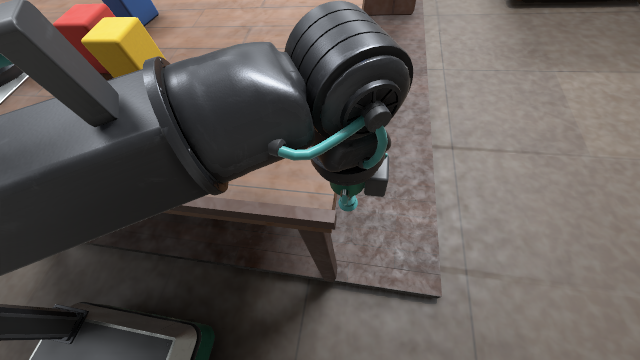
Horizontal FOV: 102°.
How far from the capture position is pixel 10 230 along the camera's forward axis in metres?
0.127

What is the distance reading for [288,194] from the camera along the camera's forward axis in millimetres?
443

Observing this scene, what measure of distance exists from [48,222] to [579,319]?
57.86 inches

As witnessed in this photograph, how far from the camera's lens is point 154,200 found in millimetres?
149

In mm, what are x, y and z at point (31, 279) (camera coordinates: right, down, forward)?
(-1408, 486, 1265)

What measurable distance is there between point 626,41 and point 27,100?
2989 mm

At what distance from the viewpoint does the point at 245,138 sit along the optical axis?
13.4 cm

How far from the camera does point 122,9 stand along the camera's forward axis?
734 mm

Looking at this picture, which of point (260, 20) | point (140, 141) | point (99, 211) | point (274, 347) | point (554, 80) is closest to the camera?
point (140, 141)

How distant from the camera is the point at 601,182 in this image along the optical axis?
122.1cm

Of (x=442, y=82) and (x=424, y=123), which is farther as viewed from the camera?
(x=442, y=82)

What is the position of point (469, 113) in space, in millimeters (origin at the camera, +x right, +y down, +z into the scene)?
(870, -387, 1509)

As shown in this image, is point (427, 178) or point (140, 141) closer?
point (140, 141)

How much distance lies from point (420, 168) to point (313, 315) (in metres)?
0.838

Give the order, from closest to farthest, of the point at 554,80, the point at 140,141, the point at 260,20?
the point at 140,141, the point at 260,20, the point at 554,80

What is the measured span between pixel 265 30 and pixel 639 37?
8.138 feet

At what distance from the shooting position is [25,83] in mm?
698

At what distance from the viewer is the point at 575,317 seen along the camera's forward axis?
0.969m

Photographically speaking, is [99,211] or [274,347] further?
[274,347]

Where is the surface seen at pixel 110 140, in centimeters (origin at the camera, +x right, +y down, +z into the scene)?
(-9.5, -1.8, 11.8)

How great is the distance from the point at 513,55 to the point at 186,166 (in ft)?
7.348

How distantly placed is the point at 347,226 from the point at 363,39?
3.564ft

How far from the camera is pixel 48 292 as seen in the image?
1.224 metres
